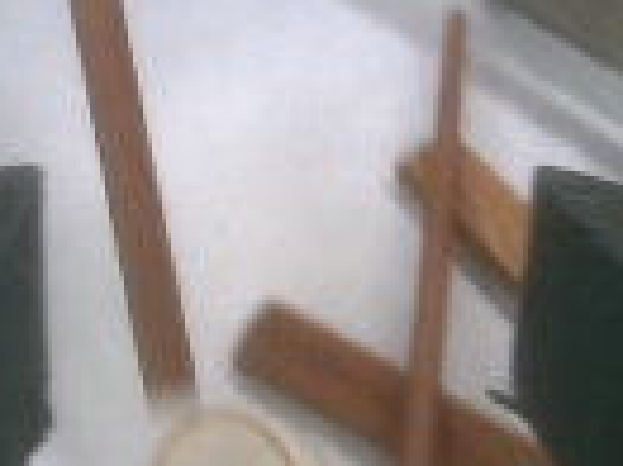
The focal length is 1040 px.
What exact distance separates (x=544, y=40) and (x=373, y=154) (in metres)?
0.054

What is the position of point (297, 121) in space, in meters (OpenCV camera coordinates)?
(-0.004, -0.028, 0.256)

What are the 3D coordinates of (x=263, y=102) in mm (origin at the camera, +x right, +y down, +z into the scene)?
(-13, -33, 261)

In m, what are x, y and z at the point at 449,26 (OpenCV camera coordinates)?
(0.032, -0.050, 0.250)

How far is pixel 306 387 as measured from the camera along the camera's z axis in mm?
205

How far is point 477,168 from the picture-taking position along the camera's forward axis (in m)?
0.230

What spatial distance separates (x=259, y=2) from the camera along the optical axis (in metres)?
0.282

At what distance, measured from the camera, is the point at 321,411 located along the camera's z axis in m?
0.205

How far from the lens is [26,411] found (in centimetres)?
9.1

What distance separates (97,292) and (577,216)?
15.8cm

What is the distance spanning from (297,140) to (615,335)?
0.559ft

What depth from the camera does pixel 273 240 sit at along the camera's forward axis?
0.236 meters

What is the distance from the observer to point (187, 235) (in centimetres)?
24.0

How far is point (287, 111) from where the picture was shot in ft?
0.847

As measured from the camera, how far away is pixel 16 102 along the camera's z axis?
270 mm

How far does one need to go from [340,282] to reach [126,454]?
2.30 inches
